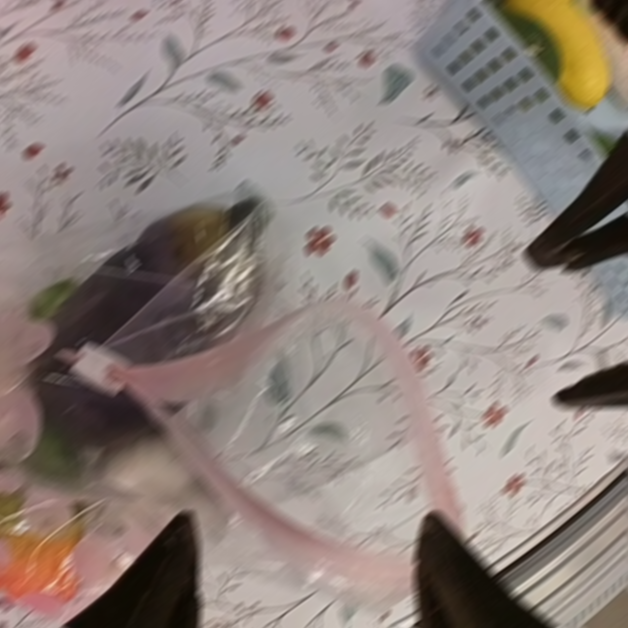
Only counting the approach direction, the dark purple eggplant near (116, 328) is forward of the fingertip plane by 6 cm.
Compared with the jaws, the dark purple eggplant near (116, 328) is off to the left.
